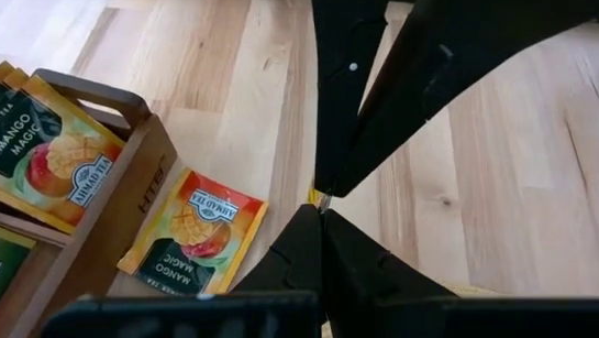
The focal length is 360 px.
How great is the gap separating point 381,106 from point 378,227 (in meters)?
0.164

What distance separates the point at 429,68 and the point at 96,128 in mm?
207

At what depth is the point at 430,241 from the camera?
0.765ft

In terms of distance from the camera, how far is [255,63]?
299mm

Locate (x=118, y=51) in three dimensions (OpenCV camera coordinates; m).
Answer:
(-0.156, -0.101, 0.297)

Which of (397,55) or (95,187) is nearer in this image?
(397,55)

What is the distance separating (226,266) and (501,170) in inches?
8.09

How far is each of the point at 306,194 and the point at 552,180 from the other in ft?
0.589

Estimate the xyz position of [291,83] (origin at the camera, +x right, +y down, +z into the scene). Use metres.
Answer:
(-0.006, -0.070, 0.290)

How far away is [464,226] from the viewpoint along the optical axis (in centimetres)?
24.0

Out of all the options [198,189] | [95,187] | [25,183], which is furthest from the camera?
[198,189]

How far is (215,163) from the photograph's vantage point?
0.251 meters

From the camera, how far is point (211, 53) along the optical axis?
301 mm

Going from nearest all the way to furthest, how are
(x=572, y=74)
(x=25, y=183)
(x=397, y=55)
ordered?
(x=397, y=55) → (x=25, y=183) → (x=572, y=74)

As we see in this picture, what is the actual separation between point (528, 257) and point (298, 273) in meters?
0.225

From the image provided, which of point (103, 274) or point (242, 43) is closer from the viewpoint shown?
point (103, 274)

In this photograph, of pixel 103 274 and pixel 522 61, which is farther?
pixel 522 61

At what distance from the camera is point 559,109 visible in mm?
293

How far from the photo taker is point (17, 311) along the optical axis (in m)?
0.195

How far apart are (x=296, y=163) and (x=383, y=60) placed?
128mm

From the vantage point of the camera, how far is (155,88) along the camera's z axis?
280mm

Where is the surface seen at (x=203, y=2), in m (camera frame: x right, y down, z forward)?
(-0.091, -0.158, 0.332)

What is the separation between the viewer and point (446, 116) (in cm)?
28.3
